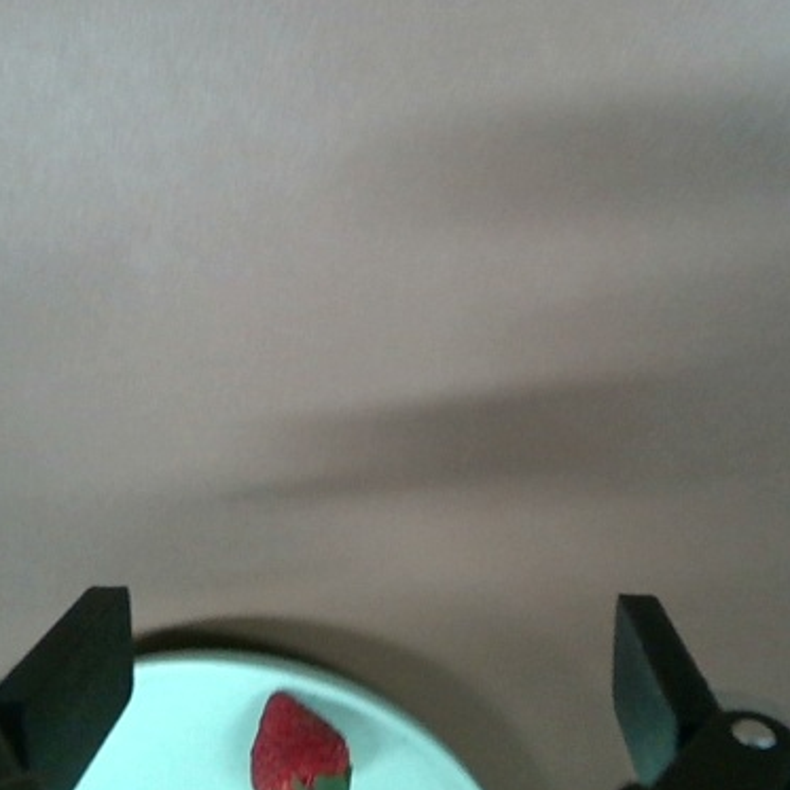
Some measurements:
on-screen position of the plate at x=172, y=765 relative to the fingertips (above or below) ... below
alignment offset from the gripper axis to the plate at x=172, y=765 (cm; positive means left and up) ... (7.6, -9.6)
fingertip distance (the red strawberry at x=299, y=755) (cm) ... 11.6
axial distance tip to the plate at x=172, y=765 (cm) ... 10.5
